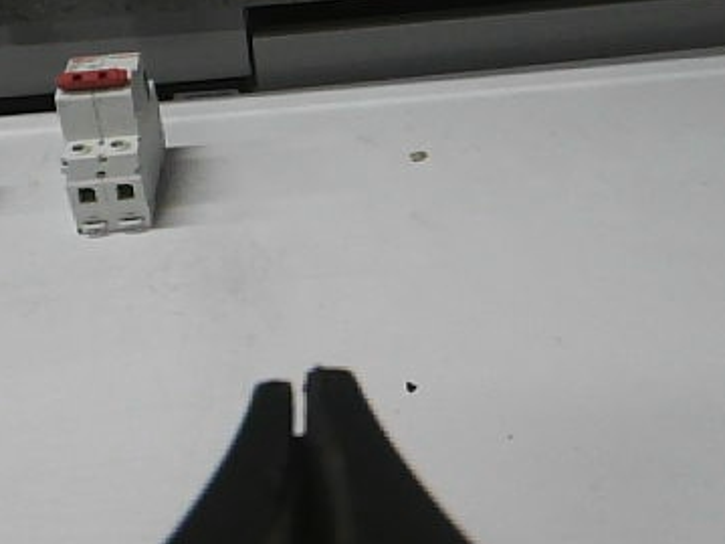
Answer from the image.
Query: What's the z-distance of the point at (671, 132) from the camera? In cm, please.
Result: 51.0cm
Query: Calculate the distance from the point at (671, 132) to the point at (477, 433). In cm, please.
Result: 23.4cm
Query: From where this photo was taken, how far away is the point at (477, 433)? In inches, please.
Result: 13.7in
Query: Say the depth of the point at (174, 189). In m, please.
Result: 0.494m
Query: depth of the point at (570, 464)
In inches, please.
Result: 13.3in
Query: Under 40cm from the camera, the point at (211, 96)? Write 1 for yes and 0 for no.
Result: 0
